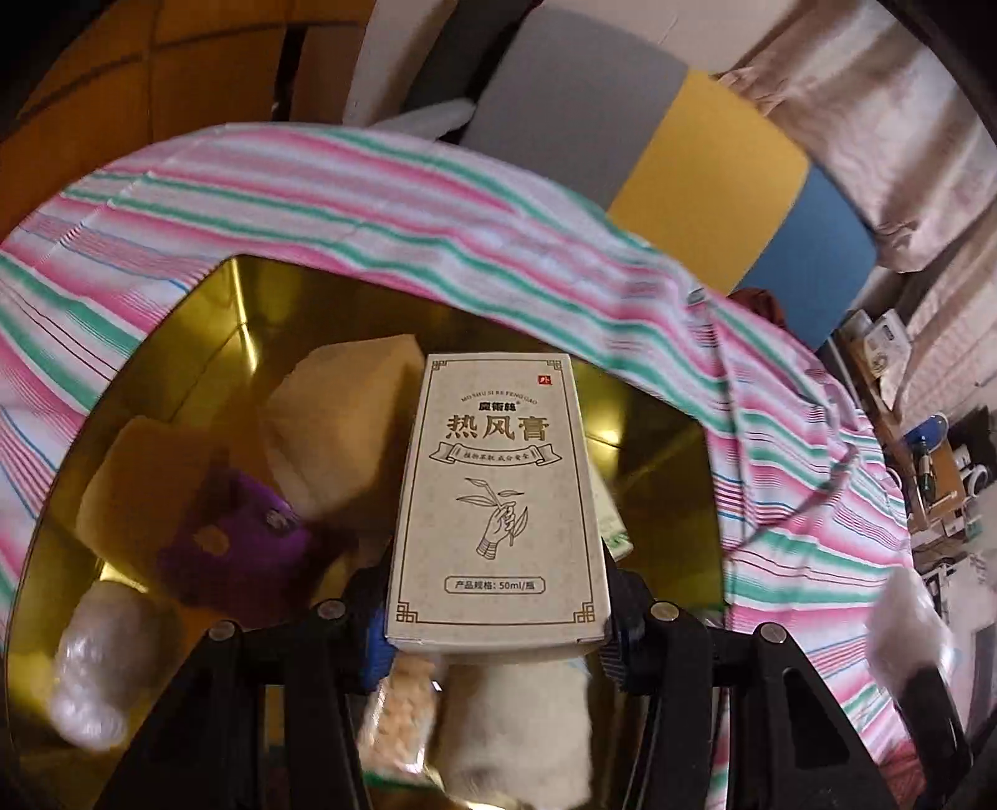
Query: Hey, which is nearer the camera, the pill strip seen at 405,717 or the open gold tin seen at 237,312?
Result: Of the pill strip seen at 405,717 and the open gold tin seen at 237,312, the shallower in depth is the pill strip.
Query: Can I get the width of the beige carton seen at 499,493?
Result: To fit around the beige carton seen at 499,493, the fingers should spread 5.1 centimeters.
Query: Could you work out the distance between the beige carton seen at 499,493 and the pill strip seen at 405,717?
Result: A string stretched from the beige carton seen at 499,493 to the pill strip seen at 405,717 would measure 8.7 centimeters.
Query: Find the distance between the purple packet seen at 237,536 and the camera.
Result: Along the camera's viewing axis, the purple packet seen at 237,536 is 10.5 centimeters out.
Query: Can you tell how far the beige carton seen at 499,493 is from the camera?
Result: The beige carton seen at 499,493 has a depth from the camera of 9.9 centimeters.
